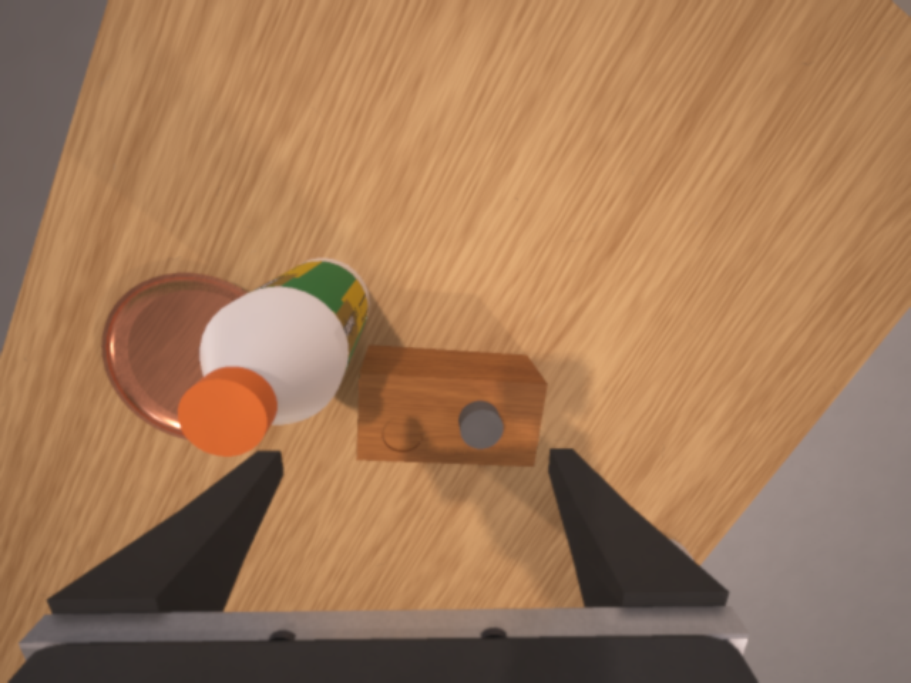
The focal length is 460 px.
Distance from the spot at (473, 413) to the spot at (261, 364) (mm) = 151
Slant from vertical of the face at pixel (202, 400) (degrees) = 90
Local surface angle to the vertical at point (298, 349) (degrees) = 27
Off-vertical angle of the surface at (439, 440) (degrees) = 90
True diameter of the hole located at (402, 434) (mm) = 28
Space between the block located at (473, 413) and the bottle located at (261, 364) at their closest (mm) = 13
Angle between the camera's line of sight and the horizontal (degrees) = 72
